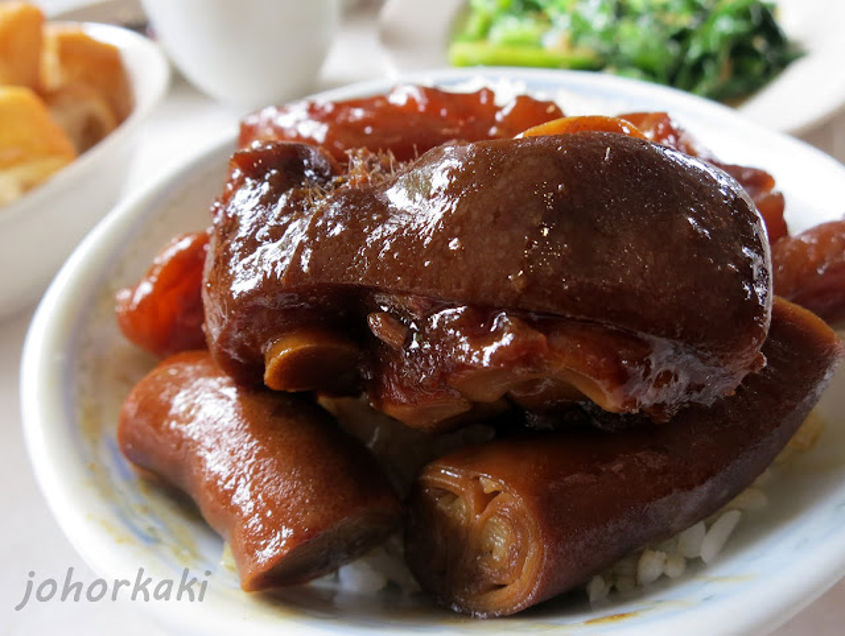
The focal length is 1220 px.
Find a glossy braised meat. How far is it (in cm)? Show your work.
Pixel: (497, 267)
Opposite edges: (207, 275), (766, 279)
Size in the image = sqrt((766 - 207)^2 + (279 - 275)^2) = 559 px
Physical size: about 7.0 cm
Distance = focal length * physical size / size in the image = 1220 * 7.0 / 559 = 15.3 cm
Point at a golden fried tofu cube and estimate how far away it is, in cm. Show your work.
Pixel: (85, 66)
Opposite edges: (44, 37), (132, 99)
Size in the image = sqrt((132 - 44)^2 + (99 - 37)^2) = 108 px
Physical size: about 3.0 cm
Distance = focal length * physical size / size in the image = 1220 * 3.0 / 108 = 33.9 cm
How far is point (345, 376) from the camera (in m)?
0.176
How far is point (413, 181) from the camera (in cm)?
15.9
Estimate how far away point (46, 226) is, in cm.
27.3
